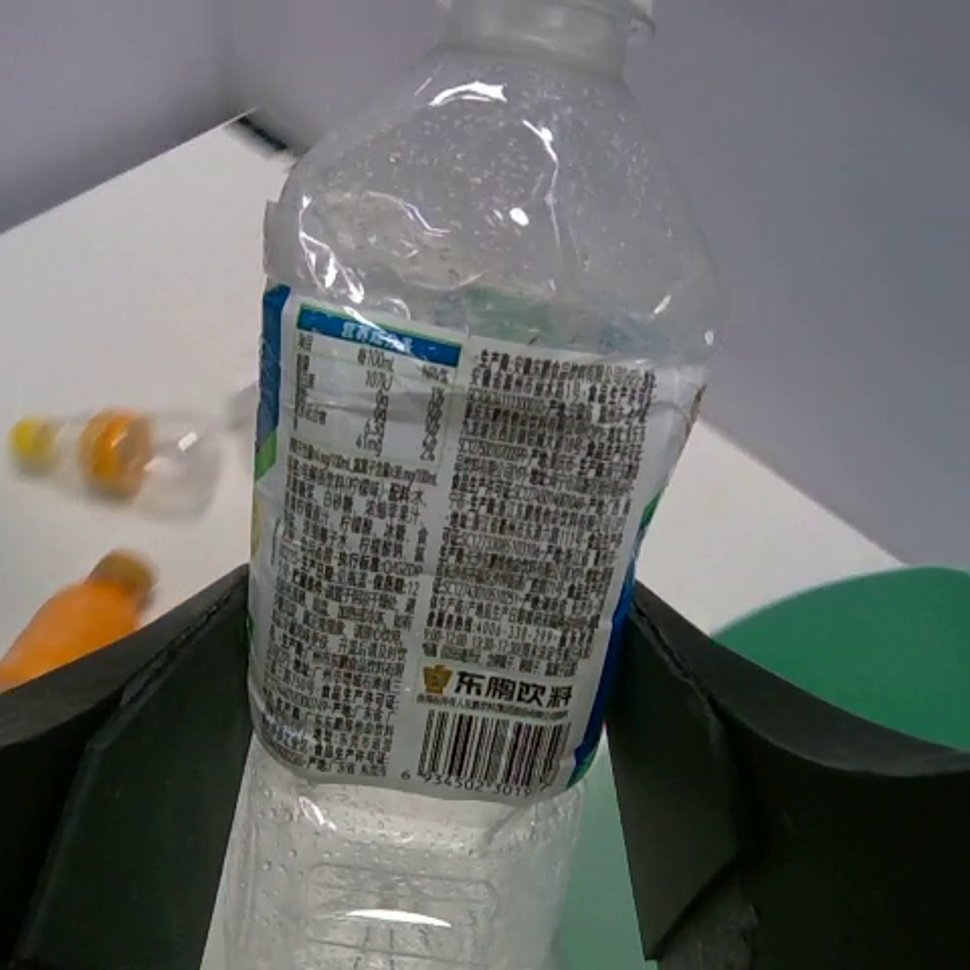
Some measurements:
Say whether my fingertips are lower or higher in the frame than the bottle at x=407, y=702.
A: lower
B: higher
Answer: B: higher
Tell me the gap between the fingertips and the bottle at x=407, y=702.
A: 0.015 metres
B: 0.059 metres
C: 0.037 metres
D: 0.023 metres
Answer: C: 0.037 metres
